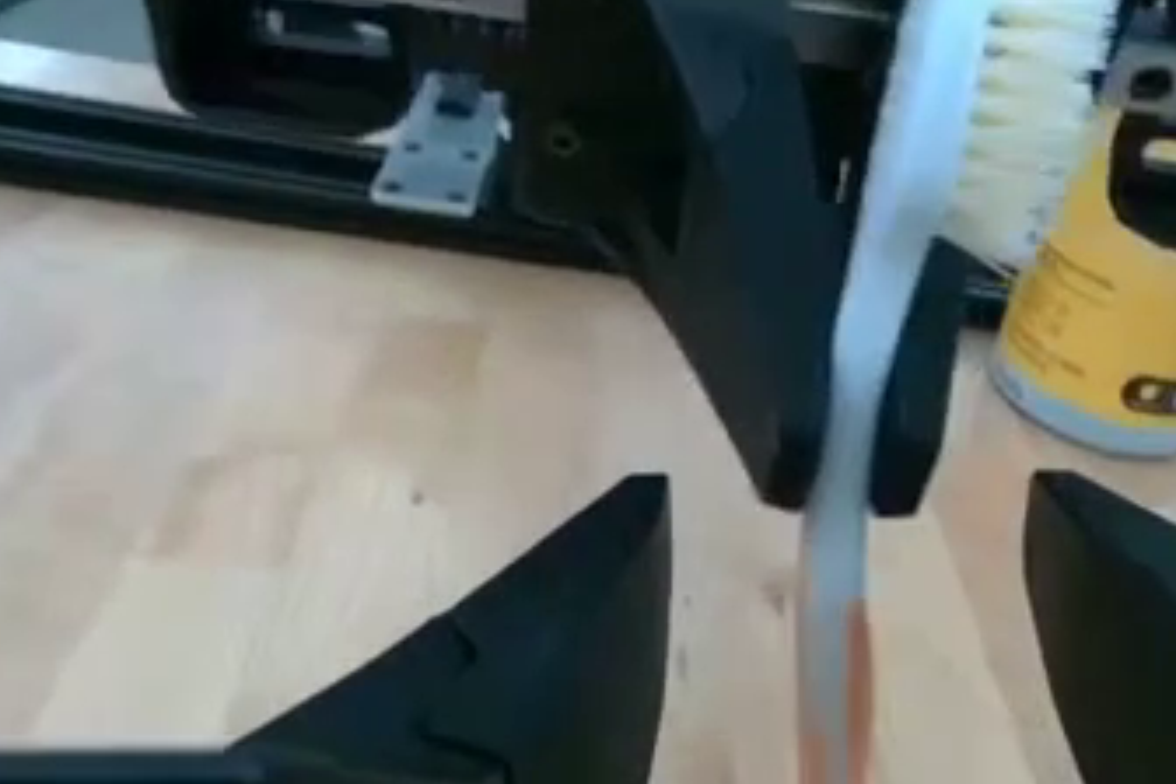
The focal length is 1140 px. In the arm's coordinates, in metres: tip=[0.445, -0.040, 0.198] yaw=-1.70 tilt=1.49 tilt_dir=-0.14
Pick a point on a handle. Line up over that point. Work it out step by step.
Handle: at (831, 691)
Spot straight below the gripper: (841, 509)
Gap right in the picture ≈ 0.002 m
Gap up in the picture ≈ -0.007 m
Picture right, in the arm's axes = (cos(yaw), sin(yaw)) = (cos(-1.70), sin(-1.70)) = (-0.129, -0.992)
Picture up, in the arm's axes = (-sin(yaw), cos(yaw)) = (0.992, -0.129)
Move = gap right × picture right + gap up × picture up = 0.002 × (-0.129, -0.992) + (-0.007) × (0.992, -0.129) = (-0.007, -0.001) m
Goal = tip + move = (0.445, -0.040) + (-0.007, -0.001) = (0.438, -0.041) m
Length of the move = √((-0.007)² + (-0.001)²) = 0.007 m
Lined up to begin with (within 0.02 m)? 0.007 < 0.02, so yes
